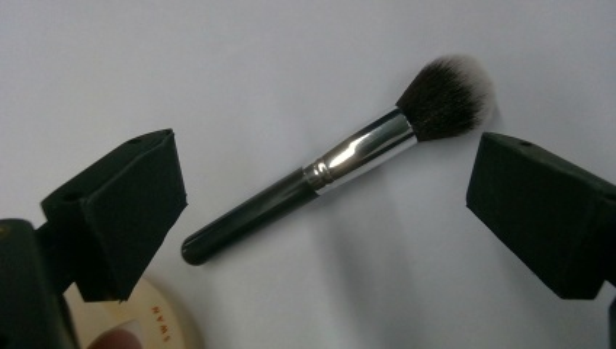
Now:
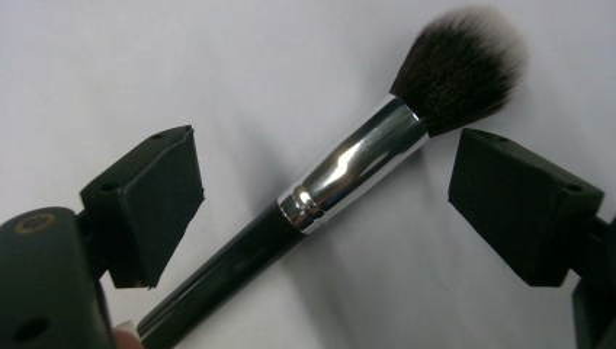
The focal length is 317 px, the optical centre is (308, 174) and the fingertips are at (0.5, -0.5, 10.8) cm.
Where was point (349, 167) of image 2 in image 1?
[358, 150]
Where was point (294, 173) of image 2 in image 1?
[316, 151]
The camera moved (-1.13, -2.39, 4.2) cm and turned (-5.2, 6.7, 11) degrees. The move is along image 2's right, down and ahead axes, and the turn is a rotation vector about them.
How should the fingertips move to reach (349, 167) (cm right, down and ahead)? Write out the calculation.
Match in image 1: (358, 150)
Lens distortion: small
With the camera's turn undone = (358, 150) rotated by (5.2, -6.7, -11) degrees = (313, 116)
Shift in y = 116 − 167 = -51 px
Pixels from centre = 116 − 174 = -58 px
Depth = (focal length × move down − pixels from centre × move ahead) ÷ shift = (317 × (-2.39) − (-58) × 4.2) ÷ (-51) = (-757.63 − (-243.6)) ÷ (-51) = -514.03 ÷ (-51) = 10.1 cm
Right of the camera = (x − centre x) × depth ÷ focal length = (349 − 308) × 10.1 ÷ 317 = 1.3 cm
Down from the camera = (y − centre y) × depth ÷ focal length = (167 − 174) × 10.1 ÷ 317 = -0.2 cm
From the fingertips = (right, down, depth) − fingertips = (1.3, -0.2, 10.1) − (0.5, -0.5, 10.8) = (0.8, 0.3, -0.7) cm
Between the fingers? yes
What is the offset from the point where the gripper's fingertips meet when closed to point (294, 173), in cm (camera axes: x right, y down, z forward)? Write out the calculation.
Match in image 1: (316, 151)
Lens distortion: small
With the camera's turn undone = (316, 151) rotated by (5.2, -6.7, -11) degrees = (272, 124)
Shift in y = 124 − 173 = -49 px
Pixels from centre = 124 − 174 = -50 px
Depth = (focal length × move down − pixels from centre × move ahead) ÷ shift = (317 × (-2.39) − (-50) × 4.2) ÷ (-49) = (-757.63 − (-210)) ÷ (-49) = -547.63 ÷ (-49) = 11.2 cm
Right of the camera = (x − centre x) × depth ÷ focal length = (294 − 308) × 11.2 ÷ 317 = -0.5 cm
Down from the camera = (y − centre y) × depth ÷ focal length = (173 − 174) × 11.2 ÷ 317 = 0.0 cm
From the fingertips = (right, down, depth) − fingertips = (-0.5, 0.0, 11.2) − (0.5, -0.5, 10.8) = (-1.0, 0.5, 0.4) cm
Between the fingers? yes
